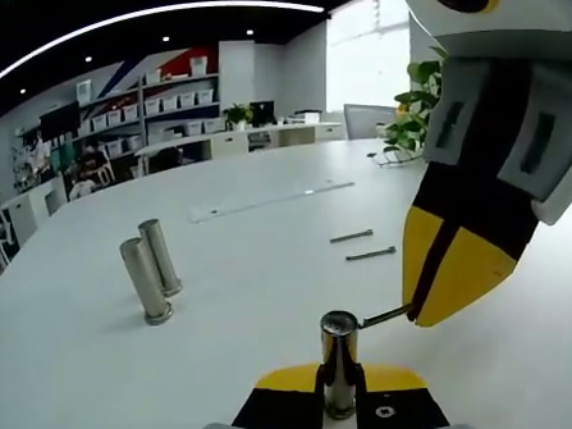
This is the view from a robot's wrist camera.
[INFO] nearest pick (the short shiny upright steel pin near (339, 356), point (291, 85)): The short shiny upright steel pin near (339, 356).
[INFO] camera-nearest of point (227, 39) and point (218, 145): Point (218, 145).
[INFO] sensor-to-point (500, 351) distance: 0.4 feet.
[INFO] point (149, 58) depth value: 14.3 feet.
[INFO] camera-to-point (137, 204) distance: 1.7 feet.
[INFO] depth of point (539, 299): 0.5 feet.
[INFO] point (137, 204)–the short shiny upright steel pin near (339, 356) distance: 1.8 feet.
